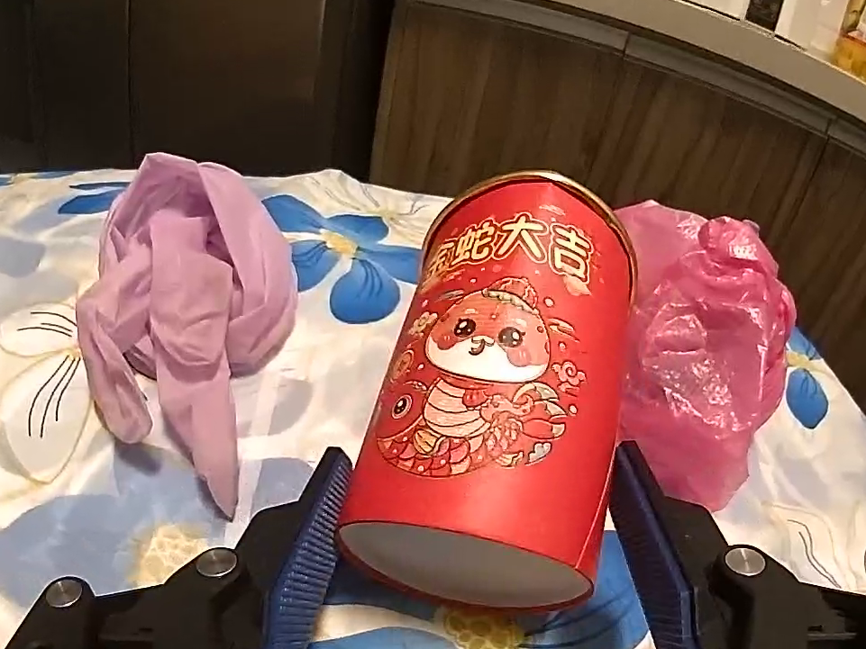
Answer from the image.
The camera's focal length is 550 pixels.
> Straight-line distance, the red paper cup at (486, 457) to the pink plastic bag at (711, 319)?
10.0 centimetres.
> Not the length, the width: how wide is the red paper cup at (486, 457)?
4.8 centimetres.
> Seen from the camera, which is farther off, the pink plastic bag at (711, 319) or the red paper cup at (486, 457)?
The pink plastic bag.
